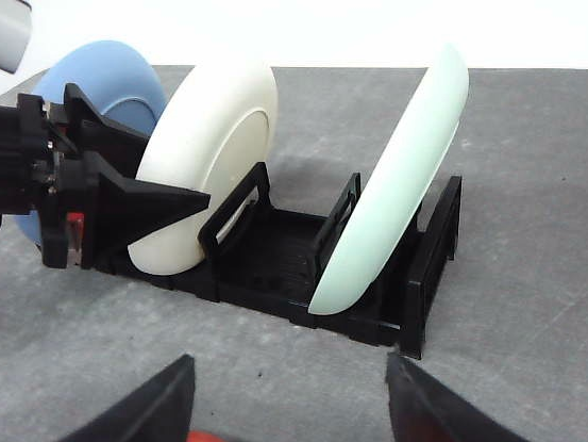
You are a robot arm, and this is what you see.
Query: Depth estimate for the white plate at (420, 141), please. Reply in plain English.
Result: Roughly 0.244 m from the viewpoint.
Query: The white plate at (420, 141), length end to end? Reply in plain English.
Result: 0.165 m.
